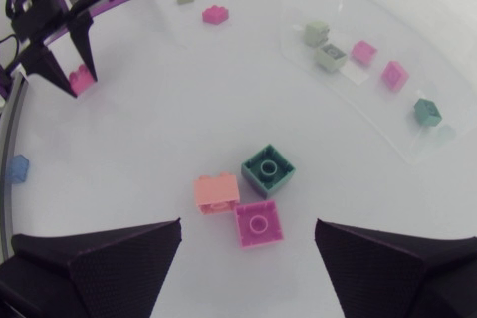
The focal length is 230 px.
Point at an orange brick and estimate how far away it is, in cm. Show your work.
Position in the image: (215, 191)
Edges: (194, 196), (238, 191)
Size in pixels = sqrt((238 - 194)^2 + (196 - 191)^2) = 44 px
Real size ≈ 3.2 cm
Distance from the camera = focal length * real size / size in pixels = 230 * 3.2 / 44 = 16.7 cm
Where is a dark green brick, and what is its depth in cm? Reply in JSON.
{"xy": [268, 170], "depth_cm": 18.9}
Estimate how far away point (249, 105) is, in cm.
23.6
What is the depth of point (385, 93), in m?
0.26
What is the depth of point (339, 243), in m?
0.08
